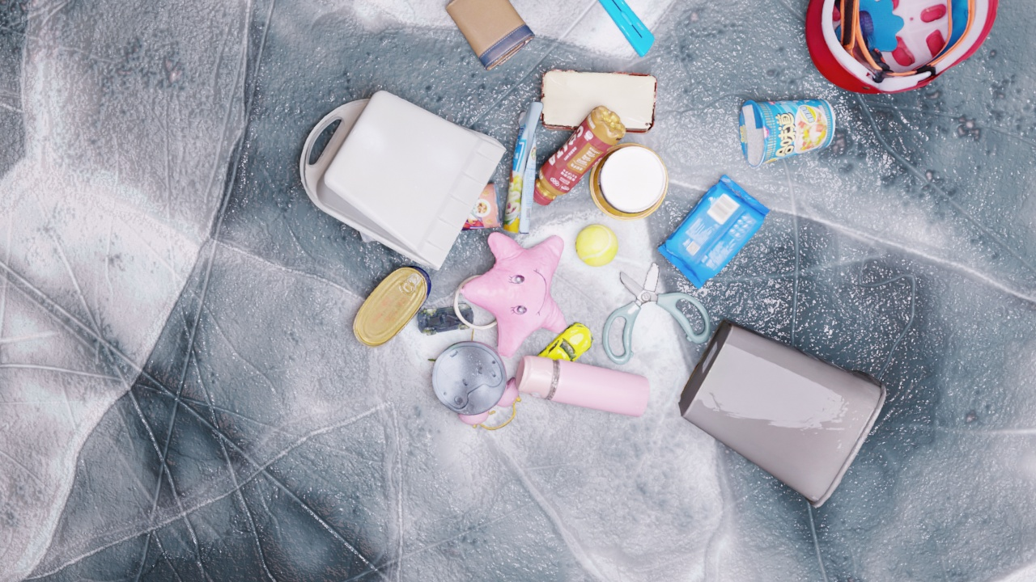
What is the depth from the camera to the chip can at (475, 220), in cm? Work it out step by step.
Opposite edges: (360, 234), (499, 215)
True size across the view ≈ 21.6 cm
Size in pixels = √((499 - 360)² + (234 - 215)²) = 140 px
Focal length ≈ 740 px
Depth = focal length × true size / size in pixels = 740 × 21.6 / 140 = 114.2 cm
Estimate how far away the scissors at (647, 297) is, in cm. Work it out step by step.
Opposite edges: (602, 342), (708, 314)
True size across the view ≈ 17.2 cm
Size in pixels = √((708 - 602)² + (342 - 314)²) = 110 px
Depth = focal length × true size / size in pixels = 740 × 17.2 / 110 = 115.7 cm
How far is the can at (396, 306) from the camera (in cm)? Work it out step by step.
Opposite edges: (424, 271), (358, 340)
True size across the view ≈ 15.3 cm
Size in pixels = √((424 - 358)² + (340 - 271)²) = 95 px
Depth = focal length × true size / size in pixels = 740 × 15.3 / 95 = 119.2 cm
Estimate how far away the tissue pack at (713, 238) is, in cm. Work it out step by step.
Opposite edges: (748, 193), (680, 271)
True size across the view ≈ 15.5 cm
Size in pixels = √((748 - 680)² + (271 - 193)²) = 103 px
Depth = focal length × true size / size in pixels = 740 × 15.5 / 103 = 111.4 cm
